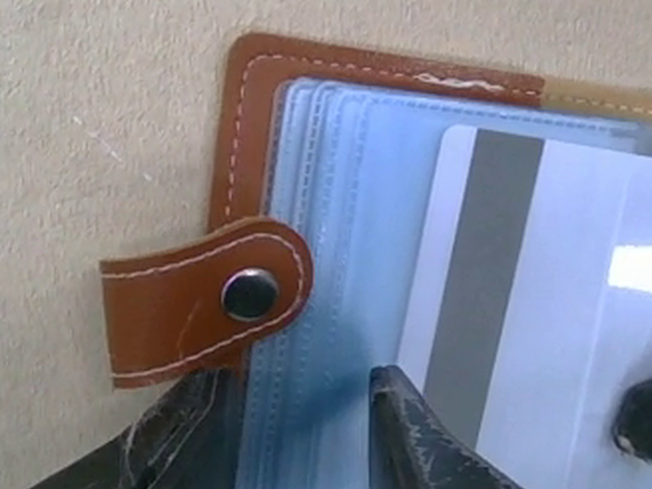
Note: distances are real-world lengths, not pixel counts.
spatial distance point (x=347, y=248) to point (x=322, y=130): 2.2 centimeters.
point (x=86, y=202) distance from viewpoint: 14.6 centimeters.
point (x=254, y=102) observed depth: 14.8 centimeters.
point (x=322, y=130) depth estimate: 15.1 centimeters.
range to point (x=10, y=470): 15.5 centimeters.
